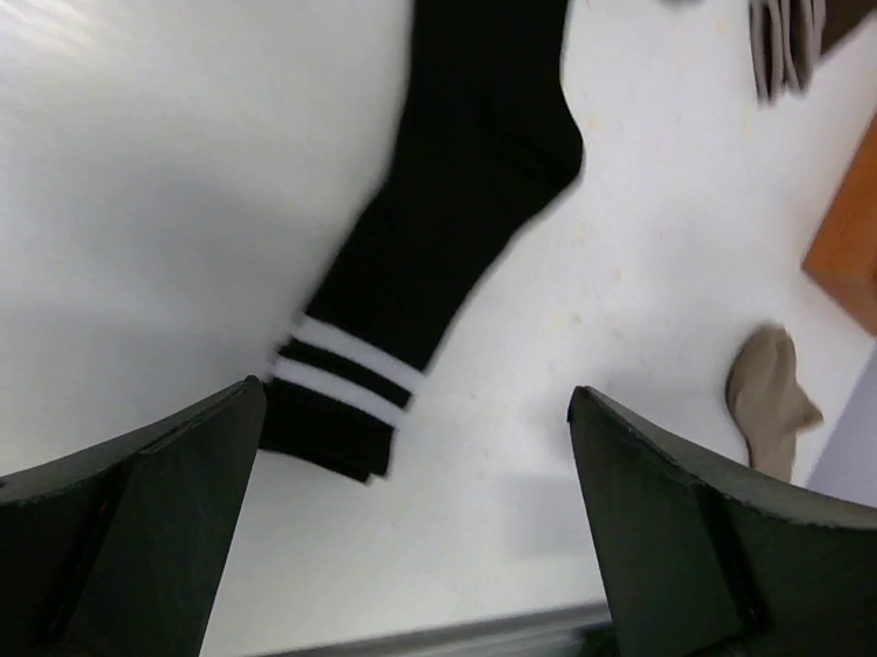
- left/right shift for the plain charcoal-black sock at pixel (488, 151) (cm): right: 2.7
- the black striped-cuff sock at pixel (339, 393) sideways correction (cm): left: 3.9
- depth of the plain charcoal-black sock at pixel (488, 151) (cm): 24.1
